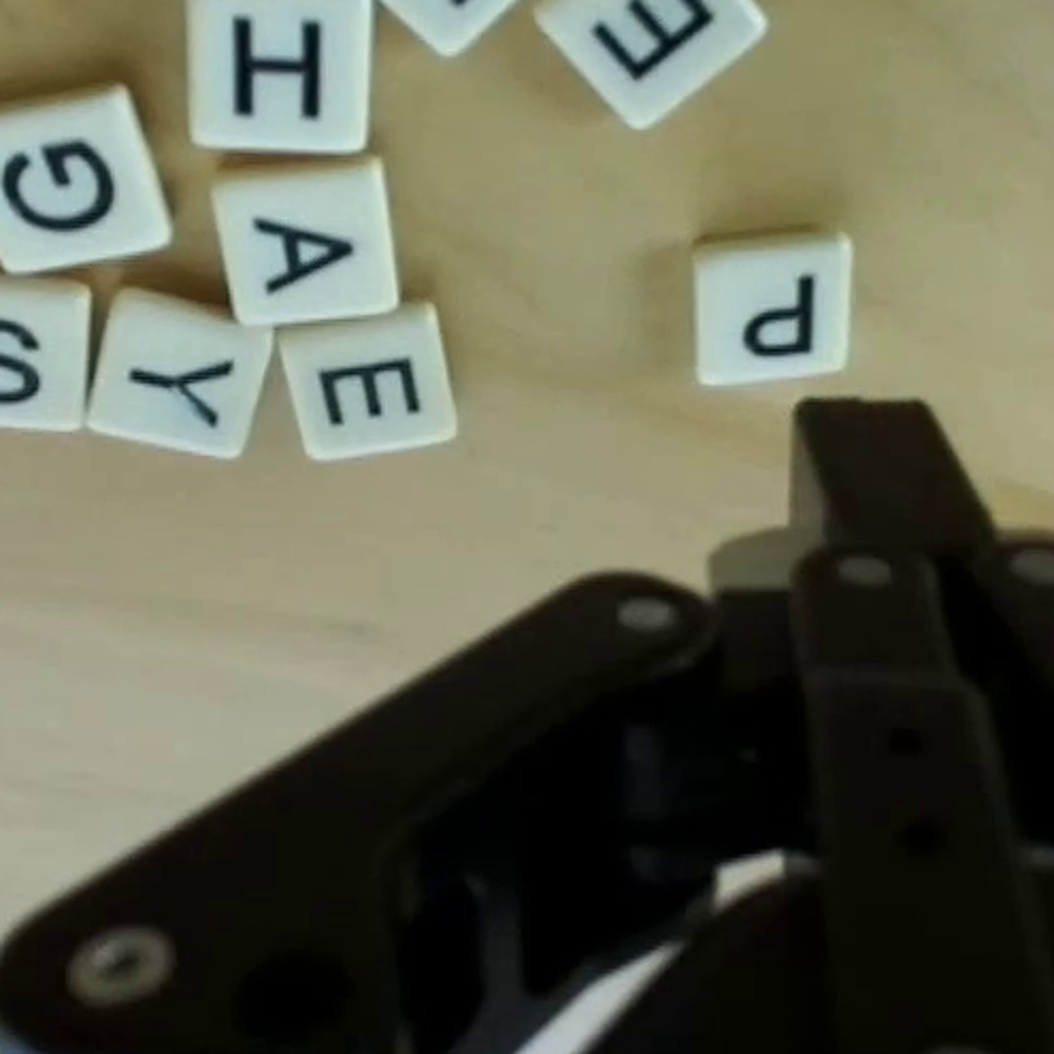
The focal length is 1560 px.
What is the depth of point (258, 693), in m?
0.216
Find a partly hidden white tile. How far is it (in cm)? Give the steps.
Pixel: (182, 373)
Endpoints: (99, 356), (261, 393)
Apparent span = sqrt((261 - 99)^2 + (393 - 356)^2) = 166 px
Actual span ≈ 1.9 cm
Depth = focal length * actual span / apparent span = 1560 * 1.9 / 166 = 17.9 cm
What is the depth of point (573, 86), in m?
0.176
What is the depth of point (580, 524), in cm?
20.8
